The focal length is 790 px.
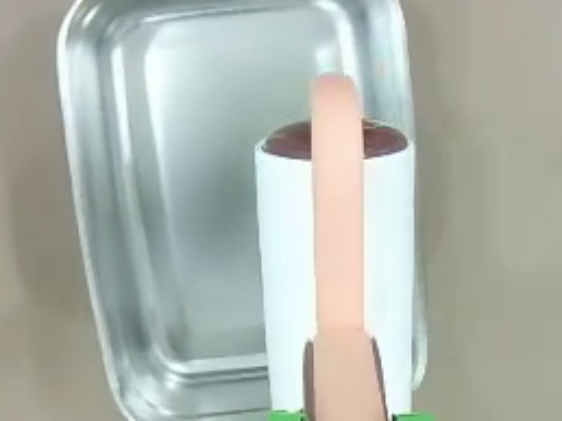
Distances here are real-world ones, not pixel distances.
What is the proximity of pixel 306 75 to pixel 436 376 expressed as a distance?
0.155m

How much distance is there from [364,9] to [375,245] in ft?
0.459

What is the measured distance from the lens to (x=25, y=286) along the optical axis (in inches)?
13.95

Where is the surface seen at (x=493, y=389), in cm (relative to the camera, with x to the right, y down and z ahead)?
(10.4, 8.8, 37.1)

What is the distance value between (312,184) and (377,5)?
0.436ft

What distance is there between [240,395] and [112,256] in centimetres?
8.1

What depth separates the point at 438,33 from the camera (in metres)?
0.343

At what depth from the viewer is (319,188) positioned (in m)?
0.178

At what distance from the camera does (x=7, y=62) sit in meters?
0.338

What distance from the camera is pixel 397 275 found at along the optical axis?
0.195 meters

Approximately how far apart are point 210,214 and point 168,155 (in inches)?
1.26

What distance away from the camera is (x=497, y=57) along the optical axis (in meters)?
0.345

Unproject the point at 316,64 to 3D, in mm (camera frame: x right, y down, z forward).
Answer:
(15, -64, 342)

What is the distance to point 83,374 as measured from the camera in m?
0.362

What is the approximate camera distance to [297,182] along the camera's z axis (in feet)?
0.631

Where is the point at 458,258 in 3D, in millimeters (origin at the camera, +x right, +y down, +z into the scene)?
(82, 22, 360)

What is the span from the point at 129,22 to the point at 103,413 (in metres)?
0.181

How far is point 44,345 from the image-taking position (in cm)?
35.9
